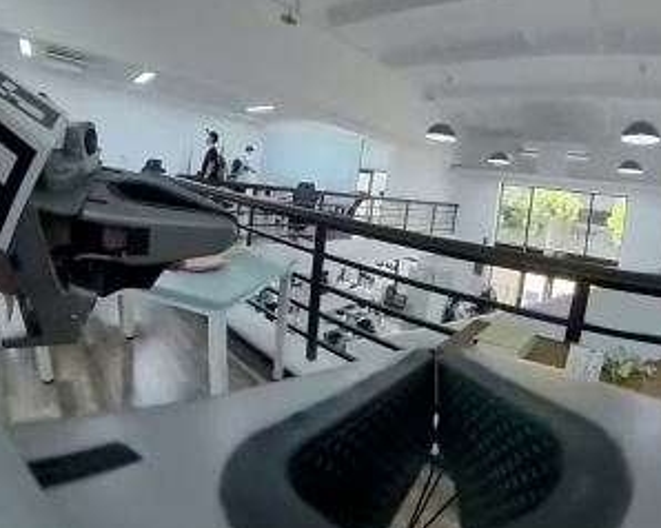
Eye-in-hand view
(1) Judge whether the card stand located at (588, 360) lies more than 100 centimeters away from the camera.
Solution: Nope
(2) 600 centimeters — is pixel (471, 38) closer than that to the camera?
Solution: Yep
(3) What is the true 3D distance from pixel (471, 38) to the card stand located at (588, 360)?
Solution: 502 centimeters
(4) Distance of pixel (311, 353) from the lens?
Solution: 213 centimeters
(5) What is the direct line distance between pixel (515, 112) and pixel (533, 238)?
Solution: 251 centimeters
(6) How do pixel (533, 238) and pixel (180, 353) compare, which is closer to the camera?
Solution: Pixel (180, 353)
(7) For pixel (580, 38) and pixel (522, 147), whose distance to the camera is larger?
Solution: Pixel (522, 147)
